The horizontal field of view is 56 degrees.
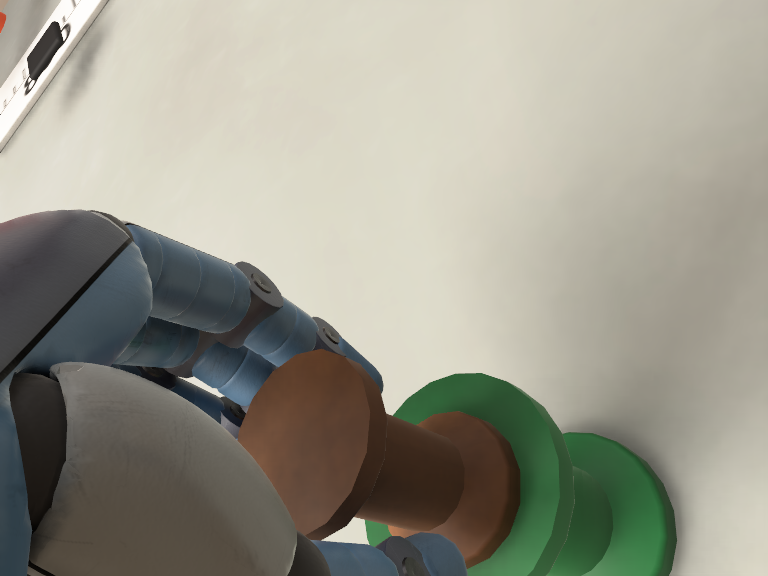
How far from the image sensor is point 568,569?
0.625ft

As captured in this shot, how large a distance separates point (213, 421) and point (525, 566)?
0.091m

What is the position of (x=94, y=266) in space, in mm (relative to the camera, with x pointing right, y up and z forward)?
(-40, 3, 99)

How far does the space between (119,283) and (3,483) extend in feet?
0.132

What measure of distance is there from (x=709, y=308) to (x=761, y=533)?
66 mm

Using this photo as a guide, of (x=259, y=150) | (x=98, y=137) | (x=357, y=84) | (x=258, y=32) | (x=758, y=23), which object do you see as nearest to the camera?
(x=758, y=23)

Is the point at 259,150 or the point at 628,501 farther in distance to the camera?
the point at 259,150

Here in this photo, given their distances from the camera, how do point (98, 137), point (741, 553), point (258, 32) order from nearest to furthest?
point (741, 553), point (258, 32), point (98, 137)

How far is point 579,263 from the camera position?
25.5cm

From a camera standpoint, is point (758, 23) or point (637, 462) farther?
point (758, 23)

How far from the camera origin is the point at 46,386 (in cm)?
7.7

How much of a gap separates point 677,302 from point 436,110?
0.157 meters

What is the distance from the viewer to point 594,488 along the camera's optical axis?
0.648 feet

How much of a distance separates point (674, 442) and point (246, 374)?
0.422 ft

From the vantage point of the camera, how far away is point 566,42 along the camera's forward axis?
0.983 feet

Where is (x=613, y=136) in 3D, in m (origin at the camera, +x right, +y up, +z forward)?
(0.085, 0.056, 0.266)

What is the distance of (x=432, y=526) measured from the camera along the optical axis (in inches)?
6.07

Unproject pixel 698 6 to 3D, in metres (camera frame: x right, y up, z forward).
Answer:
(0.115, 0.103, 0.263)

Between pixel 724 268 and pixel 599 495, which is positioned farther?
pixel 724 268

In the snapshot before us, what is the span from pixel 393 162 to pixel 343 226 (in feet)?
0.128

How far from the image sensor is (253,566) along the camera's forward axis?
85 millimetres

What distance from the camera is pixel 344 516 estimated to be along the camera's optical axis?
0.406 feet

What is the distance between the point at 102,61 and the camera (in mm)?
682
